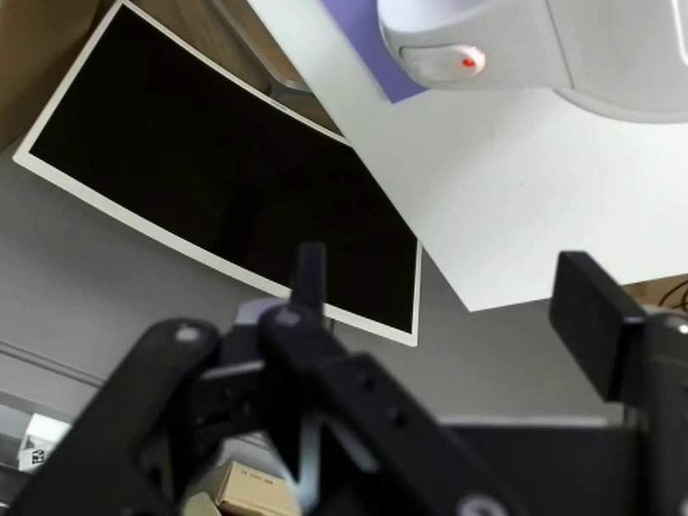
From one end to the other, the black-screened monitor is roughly 736 millimeters.
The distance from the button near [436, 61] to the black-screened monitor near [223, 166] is 904 millimeters.
